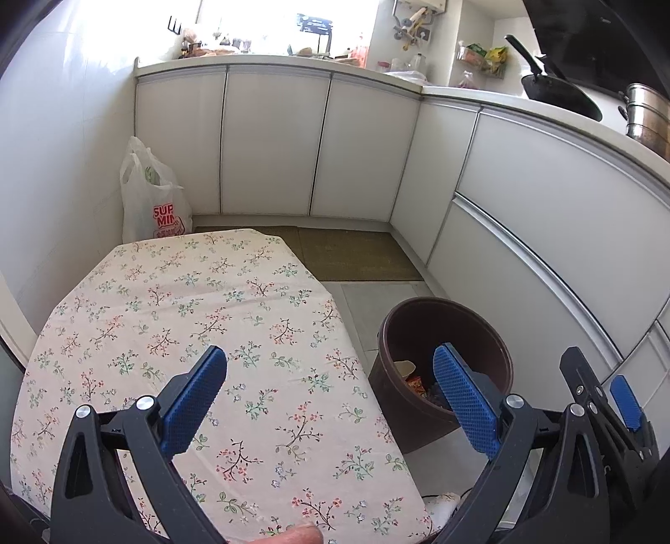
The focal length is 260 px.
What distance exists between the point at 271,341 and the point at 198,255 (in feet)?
0.931

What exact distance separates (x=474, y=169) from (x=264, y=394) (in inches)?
32.04

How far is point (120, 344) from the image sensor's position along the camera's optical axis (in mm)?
304

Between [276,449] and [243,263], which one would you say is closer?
[276,449]

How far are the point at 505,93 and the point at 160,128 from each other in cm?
169.8

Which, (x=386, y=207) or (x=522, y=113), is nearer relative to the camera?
(x=522, y=113)

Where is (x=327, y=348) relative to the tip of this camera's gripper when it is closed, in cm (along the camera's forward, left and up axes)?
(25.8, 0.4, -7.5)

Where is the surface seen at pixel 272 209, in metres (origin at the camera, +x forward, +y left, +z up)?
(1.102, 0.256, 0.302)

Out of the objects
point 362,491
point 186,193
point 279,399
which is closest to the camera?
point 362,491

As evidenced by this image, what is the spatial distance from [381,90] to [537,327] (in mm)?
1003

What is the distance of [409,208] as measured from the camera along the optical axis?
3.491 feet

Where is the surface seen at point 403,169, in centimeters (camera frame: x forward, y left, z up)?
(108.9, -33.7, 49.6)

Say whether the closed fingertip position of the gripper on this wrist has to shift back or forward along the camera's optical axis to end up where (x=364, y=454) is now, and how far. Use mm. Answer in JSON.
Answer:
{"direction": "forward", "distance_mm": 130}

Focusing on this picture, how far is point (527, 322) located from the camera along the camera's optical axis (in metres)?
0.496

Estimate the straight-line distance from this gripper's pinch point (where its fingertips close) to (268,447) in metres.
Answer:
0.218

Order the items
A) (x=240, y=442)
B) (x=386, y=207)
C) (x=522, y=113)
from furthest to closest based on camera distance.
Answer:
(x=386, y=207), (x=522, y=113), (x=240, y=442)

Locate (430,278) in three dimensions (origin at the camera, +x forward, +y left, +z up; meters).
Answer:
(0.986, -0.401, -0.006)

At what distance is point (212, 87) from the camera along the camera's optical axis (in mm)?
704

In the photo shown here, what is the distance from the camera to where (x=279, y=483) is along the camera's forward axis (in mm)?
216

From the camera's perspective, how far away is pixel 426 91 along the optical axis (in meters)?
0.807

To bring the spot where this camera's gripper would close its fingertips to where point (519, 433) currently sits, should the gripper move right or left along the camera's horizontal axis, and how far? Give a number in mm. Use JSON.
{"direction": "right", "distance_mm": 53}

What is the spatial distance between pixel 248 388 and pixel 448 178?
87.4cm

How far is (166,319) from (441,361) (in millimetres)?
423

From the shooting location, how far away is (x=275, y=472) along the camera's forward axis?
0.227 meters

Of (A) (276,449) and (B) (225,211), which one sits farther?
(B) (225,211)

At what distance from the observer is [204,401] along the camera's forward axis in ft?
0.265

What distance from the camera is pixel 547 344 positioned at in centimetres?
42.9
